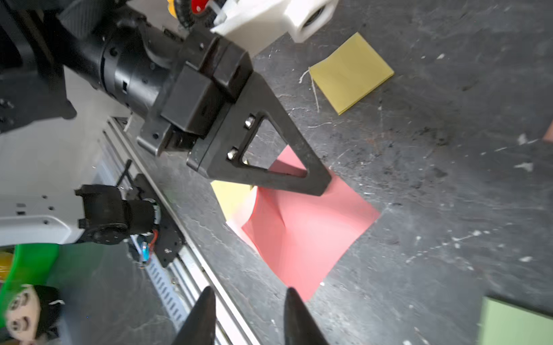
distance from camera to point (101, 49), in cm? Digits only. 12.2
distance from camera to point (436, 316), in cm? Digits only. 25.8
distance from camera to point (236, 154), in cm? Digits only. 14.0
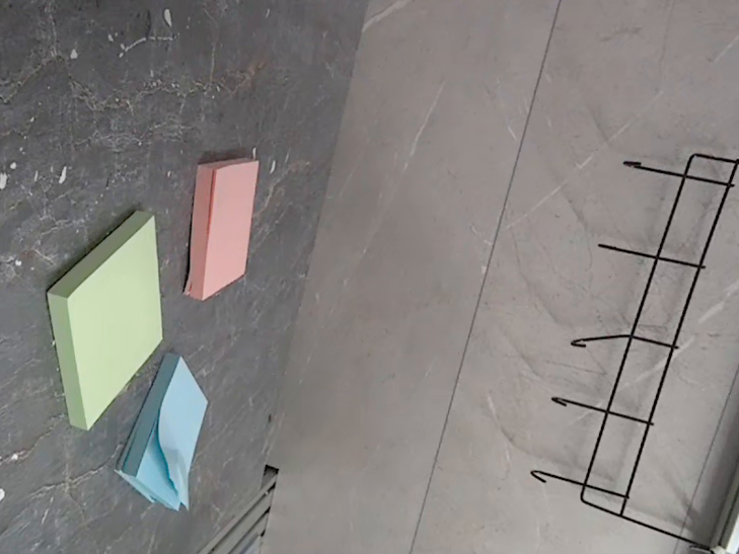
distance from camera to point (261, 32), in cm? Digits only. 45.5
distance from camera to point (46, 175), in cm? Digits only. 26.1
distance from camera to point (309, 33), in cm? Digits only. 54.9
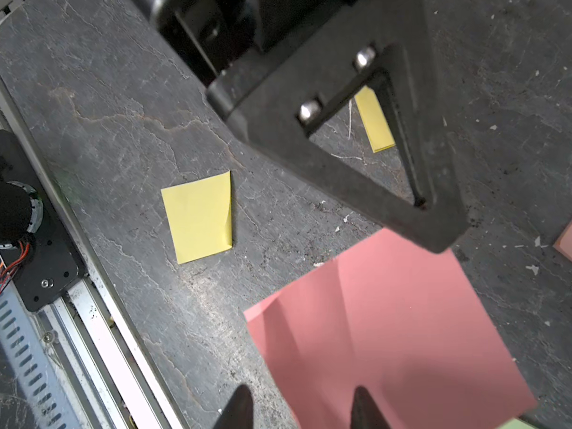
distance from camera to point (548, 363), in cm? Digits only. 27.2
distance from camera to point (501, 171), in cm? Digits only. 30.3
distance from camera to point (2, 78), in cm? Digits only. 41.3
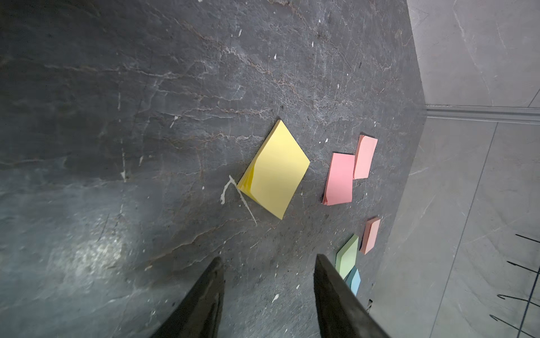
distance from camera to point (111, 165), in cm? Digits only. 11.0
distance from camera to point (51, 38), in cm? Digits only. 8.6
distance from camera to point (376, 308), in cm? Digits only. 73.5
